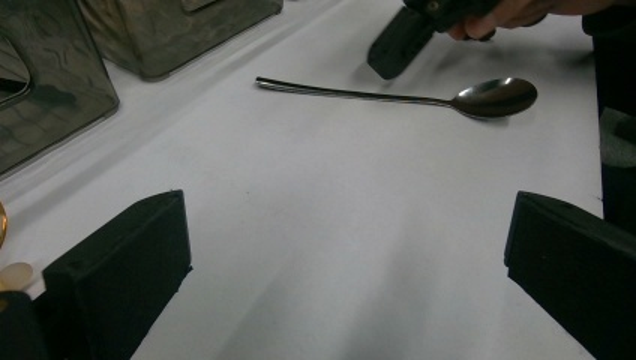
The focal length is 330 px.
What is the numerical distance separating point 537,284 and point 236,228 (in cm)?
11.5

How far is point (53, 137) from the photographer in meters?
0.161

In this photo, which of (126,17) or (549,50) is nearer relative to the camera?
(126,17)

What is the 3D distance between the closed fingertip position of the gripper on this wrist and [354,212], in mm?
48

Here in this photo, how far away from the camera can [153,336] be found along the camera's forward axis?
11.6cm

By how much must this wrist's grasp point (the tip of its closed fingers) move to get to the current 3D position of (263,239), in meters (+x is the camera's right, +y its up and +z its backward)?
(-0.034, -0.019, -0.032)

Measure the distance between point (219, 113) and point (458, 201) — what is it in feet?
0.475

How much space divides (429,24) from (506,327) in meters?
0.168

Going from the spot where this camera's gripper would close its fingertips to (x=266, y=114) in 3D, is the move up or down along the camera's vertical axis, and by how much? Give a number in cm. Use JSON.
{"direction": "up", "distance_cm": 4.8}

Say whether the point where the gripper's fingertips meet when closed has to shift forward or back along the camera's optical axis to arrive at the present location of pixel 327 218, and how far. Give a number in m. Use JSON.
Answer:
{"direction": "forward", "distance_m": 0.042}

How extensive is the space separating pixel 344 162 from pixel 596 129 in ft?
0.608

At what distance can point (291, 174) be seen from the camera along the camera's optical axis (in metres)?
0.171

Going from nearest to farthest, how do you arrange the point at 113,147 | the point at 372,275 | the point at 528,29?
the point at 372,275 → the point at 113,147 → the point at 528,29

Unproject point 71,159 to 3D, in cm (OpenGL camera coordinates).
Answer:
(-12.4, 1.0, -16.2)

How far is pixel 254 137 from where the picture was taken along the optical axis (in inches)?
7.31

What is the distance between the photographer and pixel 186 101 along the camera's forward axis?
0.200m

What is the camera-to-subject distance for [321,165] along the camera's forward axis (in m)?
0.177

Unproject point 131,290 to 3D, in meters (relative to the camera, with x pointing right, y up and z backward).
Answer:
(-0.038, -0.023, -0.066)

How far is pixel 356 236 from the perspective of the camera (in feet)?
0.497

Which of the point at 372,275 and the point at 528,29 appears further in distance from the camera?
the point at 528,29

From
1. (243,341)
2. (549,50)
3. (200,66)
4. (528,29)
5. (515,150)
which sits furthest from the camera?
(528,29)

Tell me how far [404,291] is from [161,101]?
173mm

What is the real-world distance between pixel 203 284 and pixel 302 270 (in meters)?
0.040

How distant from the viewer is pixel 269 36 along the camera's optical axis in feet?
0.855

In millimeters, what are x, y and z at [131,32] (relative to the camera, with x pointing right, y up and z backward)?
(-106, 84, -183)

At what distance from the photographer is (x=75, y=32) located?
0.150m

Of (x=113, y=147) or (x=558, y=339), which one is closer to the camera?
(x=558, y=339)
